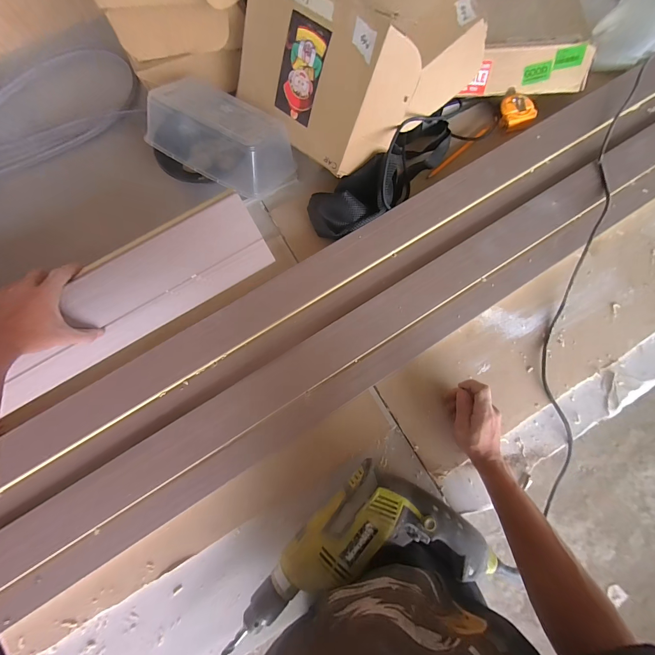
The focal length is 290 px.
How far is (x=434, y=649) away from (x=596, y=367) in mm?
477

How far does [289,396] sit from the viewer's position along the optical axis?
1.570 ft

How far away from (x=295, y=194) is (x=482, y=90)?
43.5 cm

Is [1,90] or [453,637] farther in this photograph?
[1,90]

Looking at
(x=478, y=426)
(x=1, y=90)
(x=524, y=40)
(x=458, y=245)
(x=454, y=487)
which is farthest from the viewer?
(x=1, y=90)

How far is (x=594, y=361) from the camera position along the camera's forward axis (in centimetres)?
49.1

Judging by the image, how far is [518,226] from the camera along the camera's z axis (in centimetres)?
51.2

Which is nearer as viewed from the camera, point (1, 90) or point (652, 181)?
point (652, 181)

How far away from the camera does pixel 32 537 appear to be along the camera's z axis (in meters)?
0.41

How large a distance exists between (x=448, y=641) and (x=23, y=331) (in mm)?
551

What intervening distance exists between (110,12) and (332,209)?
0.48m

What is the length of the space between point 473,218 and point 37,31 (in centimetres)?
103.8

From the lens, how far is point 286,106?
51.5 centimetres

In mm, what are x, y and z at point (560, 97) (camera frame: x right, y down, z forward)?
(486, -480, 607)

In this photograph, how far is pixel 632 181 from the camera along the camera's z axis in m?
0.54

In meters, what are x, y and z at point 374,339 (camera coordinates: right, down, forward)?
(0.078, 0.021, 0.492)

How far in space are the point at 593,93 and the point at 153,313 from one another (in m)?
0.92

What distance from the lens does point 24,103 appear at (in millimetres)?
673

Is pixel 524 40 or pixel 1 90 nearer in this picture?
pixel 524 40

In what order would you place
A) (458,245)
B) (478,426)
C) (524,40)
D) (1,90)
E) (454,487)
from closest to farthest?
(478,426)
(454,487)
(458,245)
(524,40)
(1,90)

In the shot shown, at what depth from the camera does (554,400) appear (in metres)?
0.48

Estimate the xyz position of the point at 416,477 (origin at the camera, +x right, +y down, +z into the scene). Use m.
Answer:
(0.140, 0.238, 0.462)

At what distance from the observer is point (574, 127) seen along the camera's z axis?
1.846 feet
